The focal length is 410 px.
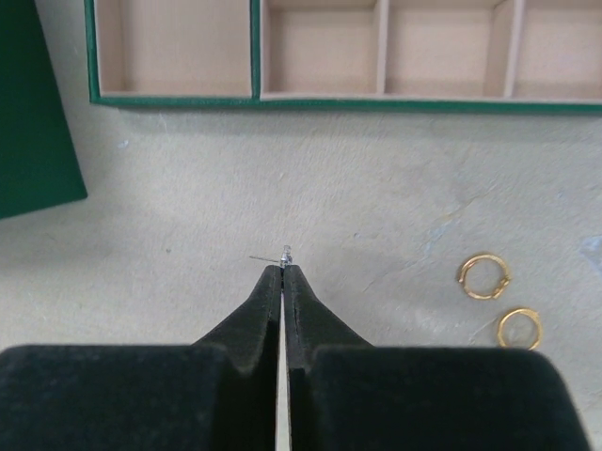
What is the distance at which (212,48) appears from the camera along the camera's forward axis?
0.175 meters

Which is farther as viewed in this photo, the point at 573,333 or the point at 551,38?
the point at 573,333

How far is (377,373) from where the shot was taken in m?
0.032

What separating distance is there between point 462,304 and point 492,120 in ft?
0.282

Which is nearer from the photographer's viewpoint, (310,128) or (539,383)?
(539,383)

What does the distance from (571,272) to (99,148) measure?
0.228m

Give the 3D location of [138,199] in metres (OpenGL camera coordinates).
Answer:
(-0.077, 0.012, -0.192)

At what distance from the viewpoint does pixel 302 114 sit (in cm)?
18.3

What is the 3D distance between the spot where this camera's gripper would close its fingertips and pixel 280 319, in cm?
5.0

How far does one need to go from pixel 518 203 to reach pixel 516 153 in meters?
0.022

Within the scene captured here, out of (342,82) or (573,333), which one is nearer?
(342,82)

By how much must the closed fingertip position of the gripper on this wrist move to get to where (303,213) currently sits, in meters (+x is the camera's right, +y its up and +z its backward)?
(0.008, 0.023, -0.042)

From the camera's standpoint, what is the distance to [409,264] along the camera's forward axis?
195 mm

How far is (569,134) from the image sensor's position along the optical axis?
0.182 meters

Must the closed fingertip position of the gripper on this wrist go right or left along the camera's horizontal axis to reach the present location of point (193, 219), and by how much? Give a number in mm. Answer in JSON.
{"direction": "left", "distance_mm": 45}

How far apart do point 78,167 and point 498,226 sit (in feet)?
0.649

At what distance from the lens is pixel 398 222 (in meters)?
0.191

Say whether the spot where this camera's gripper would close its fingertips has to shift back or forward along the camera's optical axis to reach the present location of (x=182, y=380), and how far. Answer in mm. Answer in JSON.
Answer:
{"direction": "back", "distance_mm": 118}

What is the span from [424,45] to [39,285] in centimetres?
21.5

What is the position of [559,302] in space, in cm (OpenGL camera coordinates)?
(12.3, -3.7, -19.6)

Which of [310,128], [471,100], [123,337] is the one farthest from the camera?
[123,337]

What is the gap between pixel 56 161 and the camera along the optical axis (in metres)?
0.173

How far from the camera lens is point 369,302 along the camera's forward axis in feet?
0.652

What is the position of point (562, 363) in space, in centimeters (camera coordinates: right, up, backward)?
(12.8, -6.8, -20.2)

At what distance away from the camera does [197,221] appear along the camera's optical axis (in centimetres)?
19.3

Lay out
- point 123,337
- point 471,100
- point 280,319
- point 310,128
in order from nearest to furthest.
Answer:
1. point 280,319
2. point 471,100
3. point 310,128
4. point 123,337

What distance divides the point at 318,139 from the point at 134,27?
93mm
